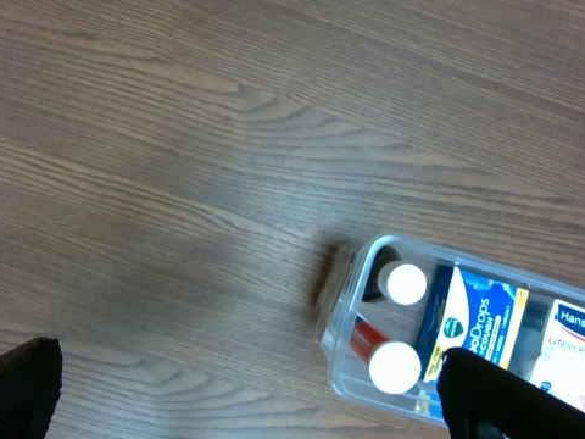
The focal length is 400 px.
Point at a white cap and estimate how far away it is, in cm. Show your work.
Pixel: (395, 361)
Opposite edges: (368, 367), (421, 367)
Span in pixels = 421 - 368 = 53 px
True span ≈ 3.5 cm
Distance from the camera = focal length × true span / span in pixels = 400 × 3.5 / 53 = 26.4 cm
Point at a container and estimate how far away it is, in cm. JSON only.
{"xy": [397, 318], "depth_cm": 40.2}
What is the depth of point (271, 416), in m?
0.392
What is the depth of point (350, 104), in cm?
39.7
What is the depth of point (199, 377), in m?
0.386
